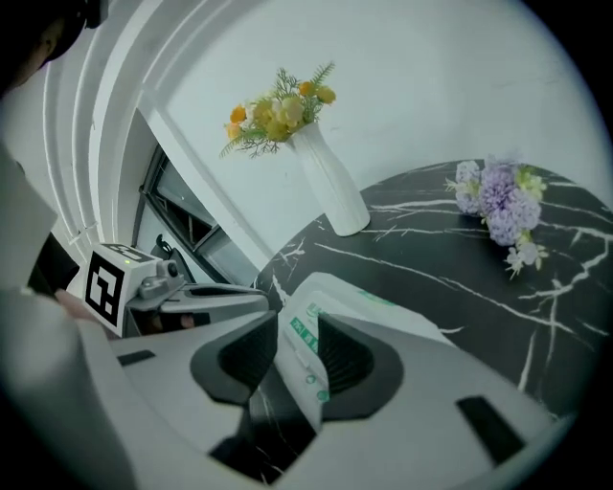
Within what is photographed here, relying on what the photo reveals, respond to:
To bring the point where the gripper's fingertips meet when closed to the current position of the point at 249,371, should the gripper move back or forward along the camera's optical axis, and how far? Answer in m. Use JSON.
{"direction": "back", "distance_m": 0.040}

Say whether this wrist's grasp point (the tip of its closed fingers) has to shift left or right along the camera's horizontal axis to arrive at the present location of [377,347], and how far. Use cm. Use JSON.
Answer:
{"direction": "right", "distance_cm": 4.4}

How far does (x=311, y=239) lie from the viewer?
42.2cm

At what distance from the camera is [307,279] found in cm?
20.9

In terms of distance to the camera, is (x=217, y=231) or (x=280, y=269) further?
(x=217, y=231)

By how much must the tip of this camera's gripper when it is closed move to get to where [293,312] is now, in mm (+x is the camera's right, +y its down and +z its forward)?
(-2, 28, 57)

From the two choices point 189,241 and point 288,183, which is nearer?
point 288,183

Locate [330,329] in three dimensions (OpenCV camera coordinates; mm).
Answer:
(20, 57, 87)

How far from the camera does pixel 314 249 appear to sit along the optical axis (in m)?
0.37

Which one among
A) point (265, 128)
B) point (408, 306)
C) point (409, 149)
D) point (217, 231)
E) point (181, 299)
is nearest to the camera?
point (181, 299)

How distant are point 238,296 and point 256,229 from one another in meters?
0.60

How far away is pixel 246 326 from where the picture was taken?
78 millimetres

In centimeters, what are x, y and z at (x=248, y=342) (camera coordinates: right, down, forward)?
(-2.9, 5.3, 6.8)

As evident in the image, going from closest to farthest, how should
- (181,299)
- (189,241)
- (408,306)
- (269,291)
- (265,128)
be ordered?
(181,299) < (408,306) < (265,128) < (269,291) < (189,241)

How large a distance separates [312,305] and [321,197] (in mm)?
226

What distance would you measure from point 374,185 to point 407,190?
0.17 metres

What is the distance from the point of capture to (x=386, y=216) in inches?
11.37

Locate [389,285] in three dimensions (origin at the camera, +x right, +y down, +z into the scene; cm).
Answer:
(11.6, 5.4, 17.0)

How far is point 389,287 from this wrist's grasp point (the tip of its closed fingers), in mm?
137

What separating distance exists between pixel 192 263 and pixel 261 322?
1734 millimetres

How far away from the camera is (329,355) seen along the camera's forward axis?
0.09 metres

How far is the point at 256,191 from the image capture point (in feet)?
1.93

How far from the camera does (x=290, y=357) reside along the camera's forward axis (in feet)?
0.39

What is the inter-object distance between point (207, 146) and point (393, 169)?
0.76 m

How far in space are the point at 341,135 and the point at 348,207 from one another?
323 millimetres

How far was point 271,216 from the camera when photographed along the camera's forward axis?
0.64 metres

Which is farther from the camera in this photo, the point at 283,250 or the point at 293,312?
the point at 283,250
